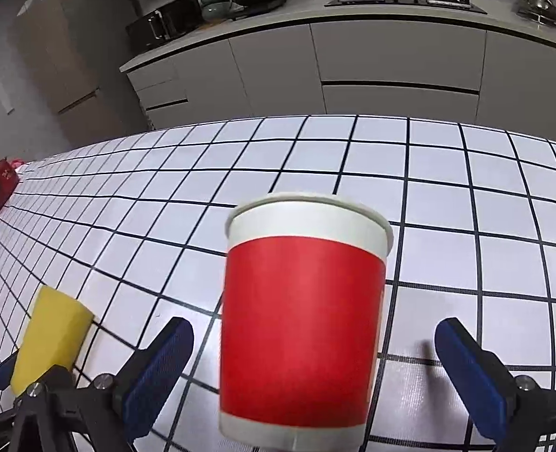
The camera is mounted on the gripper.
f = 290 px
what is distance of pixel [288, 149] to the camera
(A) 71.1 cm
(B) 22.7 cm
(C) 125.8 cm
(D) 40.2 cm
B
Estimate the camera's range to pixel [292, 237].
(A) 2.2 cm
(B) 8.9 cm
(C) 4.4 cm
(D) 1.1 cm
B
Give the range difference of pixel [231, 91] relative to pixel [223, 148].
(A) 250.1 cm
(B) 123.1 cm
B
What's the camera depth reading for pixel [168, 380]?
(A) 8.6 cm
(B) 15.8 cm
A
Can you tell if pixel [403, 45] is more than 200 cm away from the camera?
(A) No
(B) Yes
A
